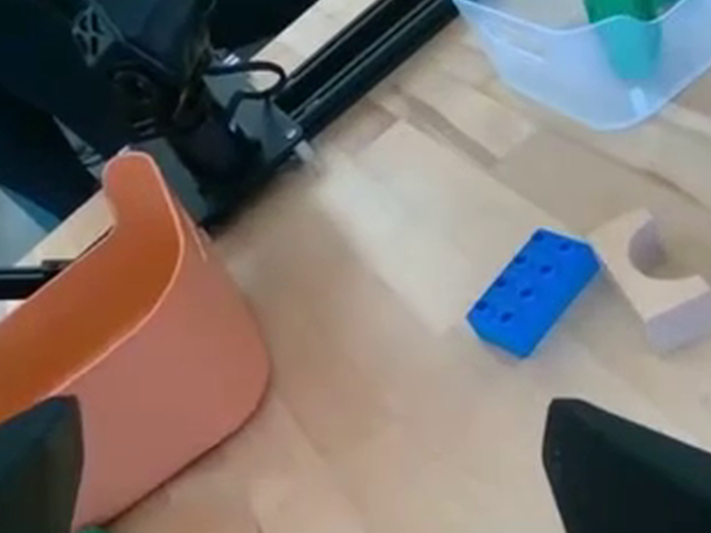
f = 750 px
Input: what is distance of the spot at <520, 391> to the camera
Use cm. Leave out the unit.
Output: 37.9
Input: From the camera's point of view, which is nearer: the spot at <165, 370> or the spot at <601, 155>?
Output: spot at <165, 370>
Input: What's the length of the vector from the spot at <520, 391> to the spot at <573, 347> in cm? Leave out the unit.
Output: 3.4
Input: I'd like the distance from the camera to the spot at <476, 91>. Use cm. Leave out the unit.
Output: 54.2
Input: What is the true 3D distance from the spot at <476, 91> to the spot at <303, 93> in cm? Leave out the unit.
Output: 15.4
Input: closest to cam between the spot at <303, 93> and the spot at <573, 347>?
Output: spot at <573, 347>
